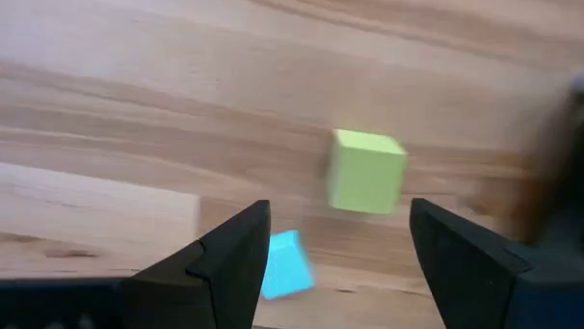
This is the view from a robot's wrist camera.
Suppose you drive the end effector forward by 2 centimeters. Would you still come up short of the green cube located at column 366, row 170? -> yes
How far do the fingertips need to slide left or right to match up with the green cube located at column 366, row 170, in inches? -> right: 0.5 inches
